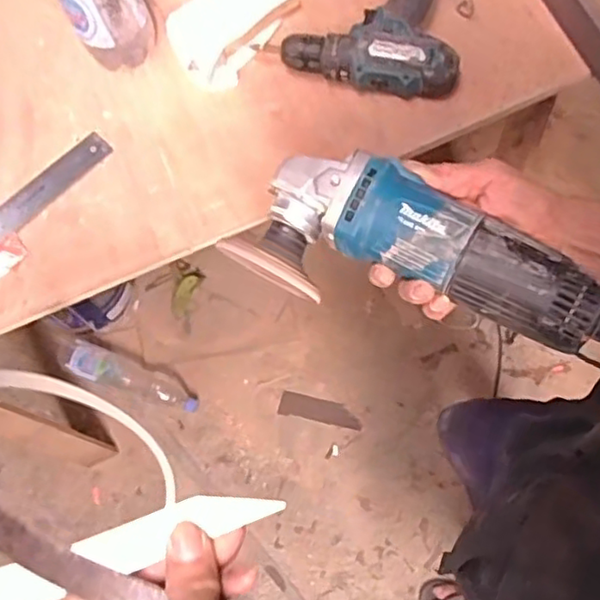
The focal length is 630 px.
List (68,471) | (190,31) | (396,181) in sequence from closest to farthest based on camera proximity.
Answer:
1. (396,181)
2. (190,31)
3. (68,471)

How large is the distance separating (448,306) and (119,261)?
41.8 centimetres

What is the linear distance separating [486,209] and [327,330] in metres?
1.126

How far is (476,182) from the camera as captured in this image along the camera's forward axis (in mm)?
458

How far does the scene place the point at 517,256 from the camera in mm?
415

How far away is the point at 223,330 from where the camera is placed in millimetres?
1590

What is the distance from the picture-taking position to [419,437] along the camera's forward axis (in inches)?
57.20

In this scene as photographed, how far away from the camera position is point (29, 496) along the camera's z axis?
58.52 inches

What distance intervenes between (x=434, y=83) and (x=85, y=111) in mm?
408

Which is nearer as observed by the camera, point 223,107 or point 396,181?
point 396,181

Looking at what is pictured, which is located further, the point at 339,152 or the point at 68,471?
the point at 68,471

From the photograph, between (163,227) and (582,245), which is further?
(163,227)

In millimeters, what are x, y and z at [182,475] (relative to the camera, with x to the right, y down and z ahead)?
(-275, 421, 1476)

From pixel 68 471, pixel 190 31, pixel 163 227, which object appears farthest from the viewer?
pixel 68 471

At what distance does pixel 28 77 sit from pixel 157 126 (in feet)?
0.619

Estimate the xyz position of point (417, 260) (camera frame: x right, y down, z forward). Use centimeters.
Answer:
(8.2, -2.4, 43.7)

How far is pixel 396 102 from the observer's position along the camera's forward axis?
0.776 metres

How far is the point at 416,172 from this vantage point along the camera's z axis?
46.8cm

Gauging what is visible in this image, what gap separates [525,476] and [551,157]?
147.0 centimetres

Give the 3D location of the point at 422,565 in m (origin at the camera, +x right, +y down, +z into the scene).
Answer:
(0.274, 0.595, 1.312)

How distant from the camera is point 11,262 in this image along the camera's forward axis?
29.52 inches

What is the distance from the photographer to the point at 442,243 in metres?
0.427

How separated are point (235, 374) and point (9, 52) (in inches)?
33.17
